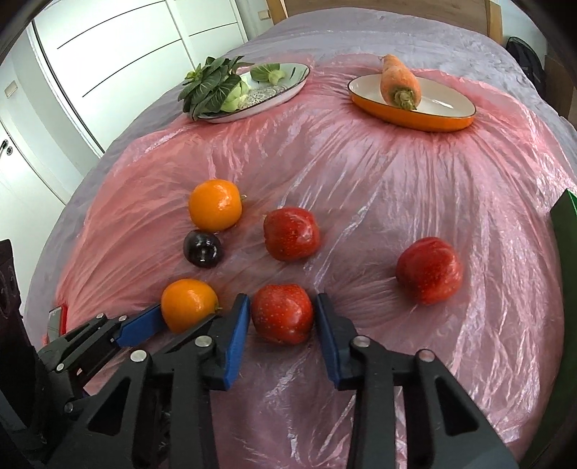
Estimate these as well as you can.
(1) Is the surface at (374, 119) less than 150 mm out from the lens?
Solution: nope
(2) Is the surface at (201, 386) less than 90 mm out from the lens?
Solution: yep
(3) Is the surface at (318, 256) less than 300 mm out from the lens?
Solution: yep
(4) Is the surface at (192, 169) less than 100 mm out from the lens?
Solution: nope
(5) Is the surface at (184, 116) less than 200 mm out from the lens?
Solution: nope
